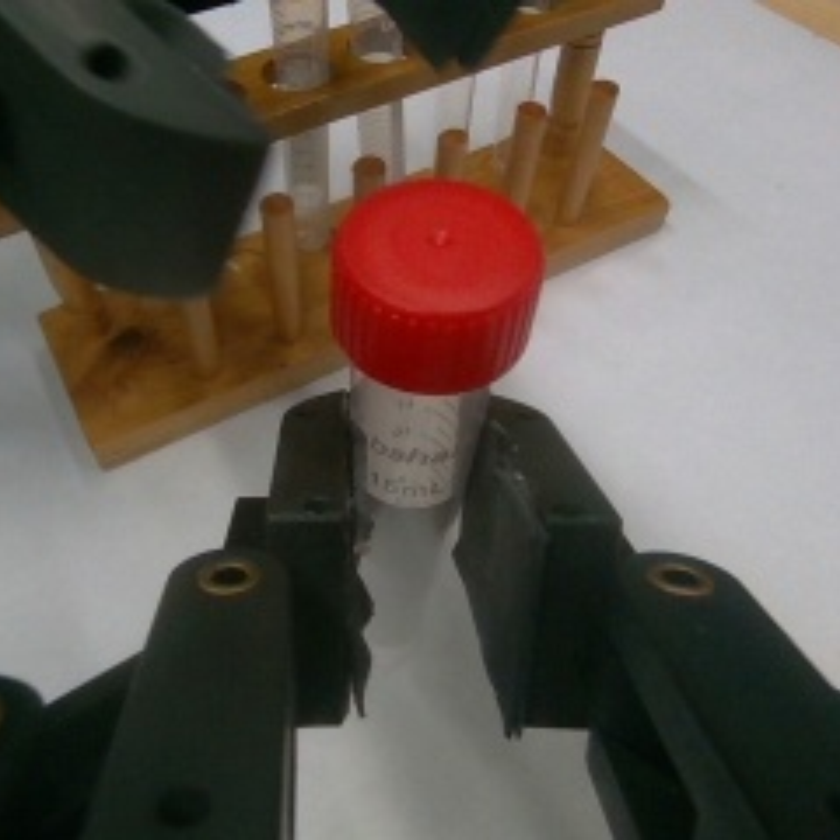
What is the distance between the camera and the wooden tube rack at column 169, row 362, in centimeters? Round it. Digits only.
26
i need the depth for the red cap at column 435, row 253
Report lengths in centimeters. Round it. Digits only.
6
